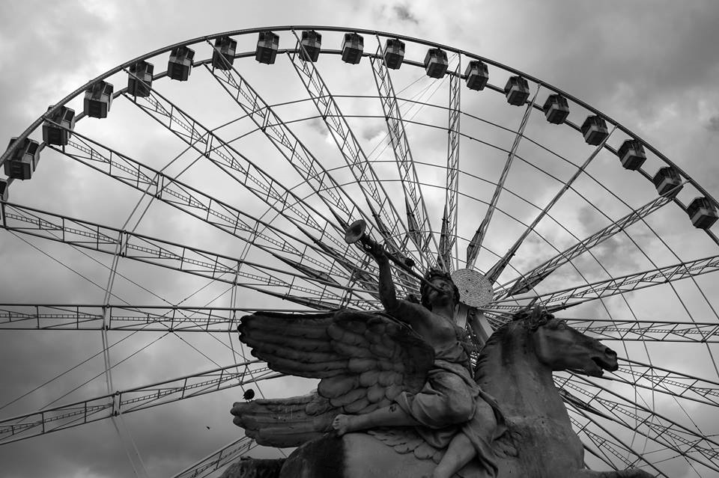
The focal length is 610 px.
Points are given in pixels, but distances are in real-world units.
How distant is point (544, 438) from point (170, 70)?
1543 centimetres

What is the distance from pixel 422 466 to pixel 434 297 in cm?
176

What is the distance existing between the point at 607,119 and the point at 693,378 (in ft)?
28.6

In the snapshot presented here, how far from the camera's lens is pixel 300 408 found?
5.55 m

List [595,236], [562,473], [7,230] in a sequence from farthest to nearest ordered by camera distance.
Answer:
[595,236]
[7,230]
[562,473]

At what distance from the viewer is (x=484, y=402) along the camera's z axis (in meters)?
5.27

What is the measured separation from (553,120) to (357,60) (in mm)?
6916

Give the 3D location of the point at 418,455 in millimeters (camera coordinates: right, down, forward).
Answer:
(481, 1772, 5020)

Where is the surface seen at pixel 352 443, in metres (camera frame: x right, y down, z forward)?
(-0.06, 1.69, 5.05)

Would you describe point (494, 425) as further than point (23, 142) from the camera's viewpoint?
No

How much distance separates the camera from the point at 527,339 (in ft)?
18.7

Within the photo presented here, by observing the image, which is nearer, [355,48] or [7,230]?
[7,230]

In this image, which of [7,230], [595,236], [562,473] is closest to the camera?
[562,473]

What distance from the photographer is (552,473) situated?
490 centimetres

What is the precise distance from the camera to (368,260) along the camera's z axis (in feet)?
50.7

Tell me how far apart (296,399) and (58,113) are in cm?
1292

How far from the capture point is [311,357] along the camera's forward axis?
5344 millimetres

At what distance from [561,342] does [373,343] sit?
5.60 ft

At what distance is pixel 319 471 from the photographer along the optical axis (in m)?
4.97

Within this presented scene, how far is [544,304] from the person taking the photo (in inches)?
637

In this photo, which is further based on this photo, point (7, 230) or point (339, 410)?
point (7, 230)

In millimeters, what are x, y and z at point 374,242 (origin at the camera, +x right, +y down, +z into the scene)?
(135, 33, 5383)

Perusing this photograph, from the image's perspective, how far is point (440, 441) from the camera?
5.05 m
